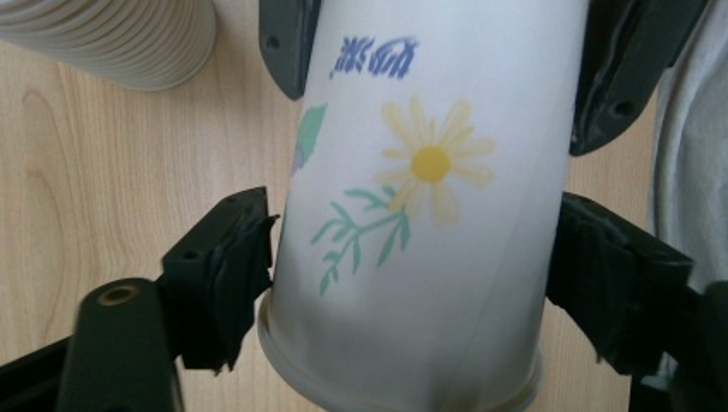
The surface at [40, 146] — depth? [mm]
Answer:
around 196 mm
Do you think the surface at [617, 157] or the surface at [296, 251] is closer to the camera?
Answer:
the surface at [296, 251]
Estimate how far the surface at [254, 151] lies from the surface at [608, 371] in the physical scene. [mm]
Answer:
around 253 mm
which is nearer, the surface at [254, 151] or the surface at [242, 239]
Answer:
the surface at [242, 239]
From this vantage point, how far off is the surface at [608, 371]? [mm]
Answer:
around 231 mm
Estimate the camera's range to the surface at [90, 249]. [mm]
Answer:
around 203 mm
